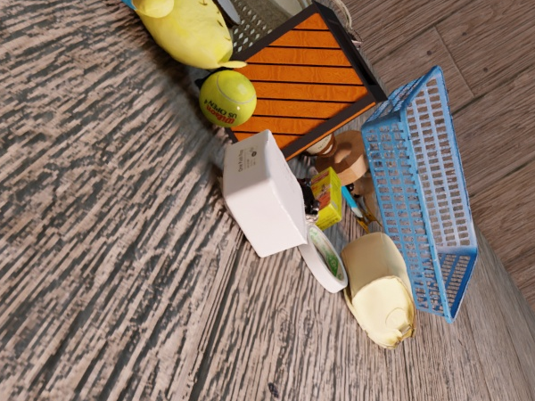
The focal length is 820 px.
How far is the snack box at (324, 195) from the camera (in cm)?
114.5
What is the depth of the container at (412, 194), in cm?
133.2
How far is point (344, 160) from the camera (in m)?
1.28
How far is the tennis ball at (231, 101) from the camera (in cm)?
93.6
